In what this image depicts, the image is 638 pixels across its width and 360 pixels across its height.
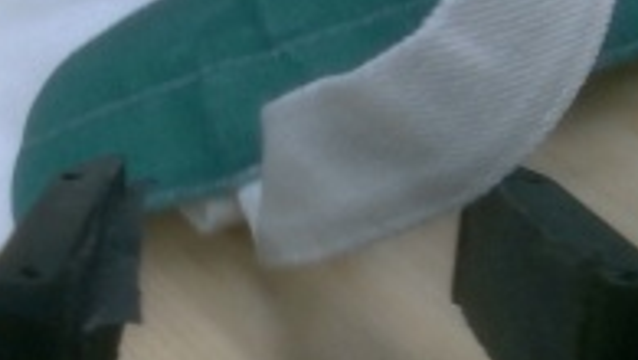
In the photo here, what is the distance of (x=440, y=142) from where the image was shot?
0.090 metres

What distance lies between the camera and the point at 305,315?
14.2 centimetres

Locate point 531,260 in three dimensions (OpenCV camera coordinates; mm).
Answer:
(24, 9, 85)

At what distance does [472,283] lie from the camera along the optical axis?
9.8cm

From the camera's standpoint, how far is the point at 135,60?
0.559ft

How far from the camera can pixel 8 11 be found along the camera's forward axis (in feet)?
0.635

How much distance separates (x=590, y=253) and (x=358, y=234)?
28 millimetres

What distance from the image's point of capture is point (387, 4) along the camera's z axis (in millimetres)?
169

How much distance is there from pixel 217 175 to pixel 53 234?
7.0cm

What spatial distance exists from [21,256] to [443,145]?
51 millimetres

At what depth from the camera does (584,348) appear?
0.252ft

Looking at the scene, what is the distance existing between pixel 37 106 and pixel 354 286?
9.1 centimetres

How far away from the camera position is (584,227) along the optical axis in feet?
0.276

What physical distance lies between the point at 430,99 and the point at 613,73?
9.6 cm

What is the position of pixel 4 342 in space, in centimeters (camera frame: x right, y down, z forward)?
(-3.1, 1.6, 6.8)

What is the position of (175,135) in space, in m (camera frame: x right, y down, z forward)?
(-0.033, -0.010, 0.158)

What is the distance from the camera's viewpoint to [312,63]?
160 mm

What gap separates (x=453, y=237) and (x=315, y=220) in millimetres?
60
